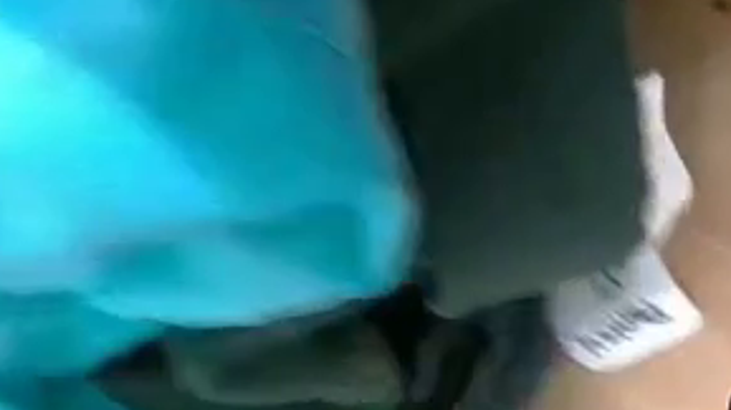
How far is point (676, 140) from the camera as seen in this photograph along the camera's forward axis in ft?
0.73

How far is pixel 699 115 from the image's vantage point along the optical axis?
0.701 ft

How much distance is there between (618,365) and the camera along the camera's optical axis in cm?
25.4

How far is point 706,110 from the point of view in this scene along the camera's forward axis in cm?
21.2

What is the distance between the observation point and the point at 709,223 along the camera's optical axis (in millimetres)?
219

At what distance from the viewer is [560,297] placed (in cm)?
26.0

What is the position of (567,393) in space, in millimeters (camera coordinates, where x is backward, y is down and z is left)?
(-275, 65, -70)

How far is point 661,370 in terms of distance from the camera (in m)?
0.24

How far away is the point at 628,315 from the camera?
0.24 m

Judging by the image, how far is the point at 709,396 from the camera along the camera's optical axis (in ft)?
0.76

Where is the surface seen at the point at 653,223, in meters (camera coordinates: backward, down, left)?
(-0.226, 0.005, -0.082)
